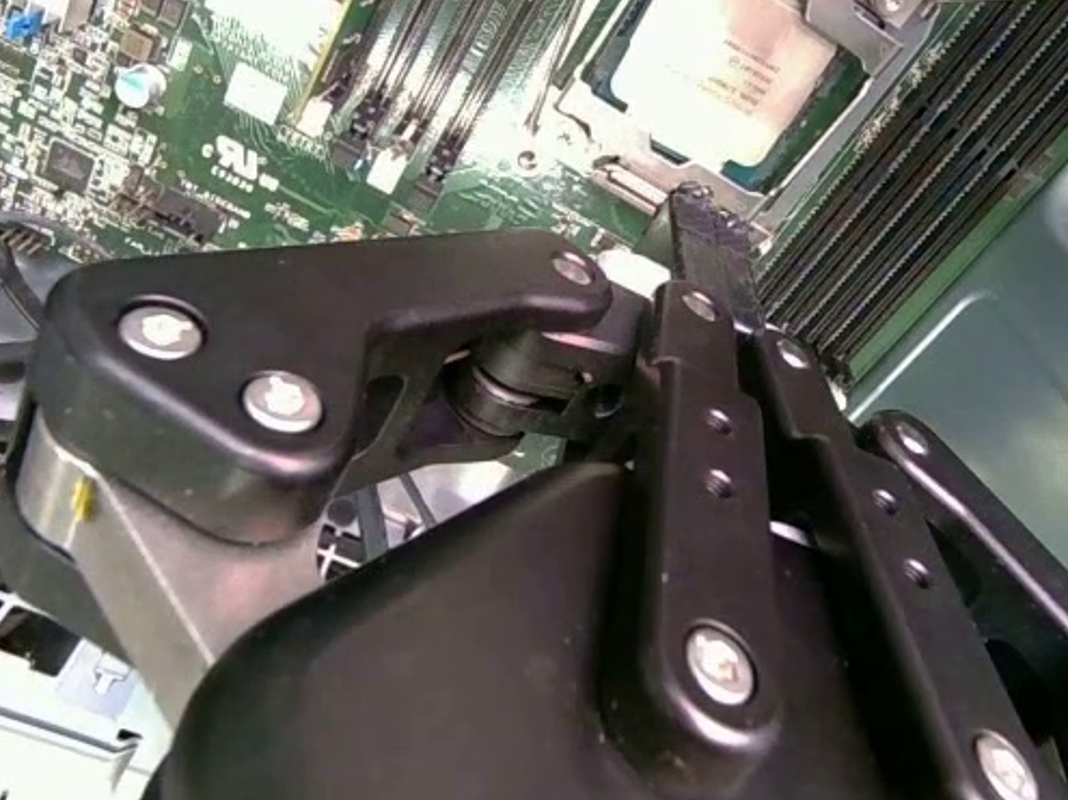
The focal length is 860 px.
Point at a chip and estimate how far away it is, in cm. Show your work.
Pixel: (721, 67)
Endpoints: (641, 22), (796, 111)
Size in the image = sqrt((796 - 641)^2 + (111 - 22)^2) = 179 px
Actual size ≈ 4.3 cm
Depth = focal length * actual size / size in the image = 860 * 4.3 / 179 = 20.7 cm
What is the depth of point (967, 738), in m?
0.07
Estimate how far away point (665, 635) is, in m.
0.06
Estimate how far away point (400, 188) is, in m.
0.21
